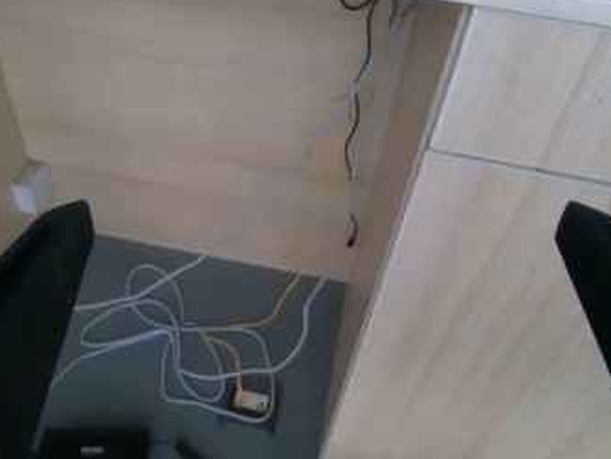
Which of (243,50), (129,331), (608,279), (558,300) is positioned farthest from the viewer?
(129,331)

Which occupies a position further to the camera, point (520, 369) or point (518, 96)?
point (520, 369)

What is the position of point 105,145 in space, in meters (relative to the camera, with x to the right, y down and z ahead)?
(-0.385, -0.161, 1.164)

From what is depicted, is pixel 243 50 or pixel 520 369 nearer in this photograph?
pixel 520 369

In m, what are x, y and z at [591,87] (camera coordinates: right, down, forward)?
(0.202, -0.100, 0.435)

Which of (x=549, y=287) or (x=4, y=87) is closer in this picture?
(x=549, y=287)

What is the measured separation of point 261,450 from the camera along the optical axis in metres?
1.09

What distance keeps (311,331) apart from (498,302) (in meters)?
0.66

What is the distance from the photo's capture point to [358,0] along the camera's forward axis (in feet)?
2.88

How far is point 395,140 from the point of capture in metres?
0.73

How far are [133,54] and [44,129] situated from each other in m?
0.28

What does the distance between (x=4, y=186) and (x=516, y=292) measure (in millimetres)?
971

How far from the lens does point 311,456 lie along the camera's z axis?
1.08 meters

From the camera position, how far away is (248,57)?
97.7 cm

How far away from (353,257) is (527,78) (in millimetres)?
826

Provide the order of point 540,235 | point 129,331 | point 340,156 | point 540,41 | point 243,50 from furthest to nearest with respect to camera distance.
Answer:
1. point 129,331
2. point 340,156
3. point 243,50
4. point 540,235
5. point 540,41

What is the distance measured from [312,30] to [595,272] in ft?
2.81

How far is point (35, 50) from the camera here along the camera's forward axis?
3.382 ft

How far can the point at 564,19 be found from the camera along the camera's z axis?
1.321 ft

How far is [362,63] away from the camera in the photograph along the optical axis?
940 mm

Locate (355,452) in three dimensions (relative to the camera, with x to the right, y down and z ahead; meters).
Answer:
(0.077, 0.340, 0.920)

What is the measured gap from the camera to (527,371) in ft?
2.27

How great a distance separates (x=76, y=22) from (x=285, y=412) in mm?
772
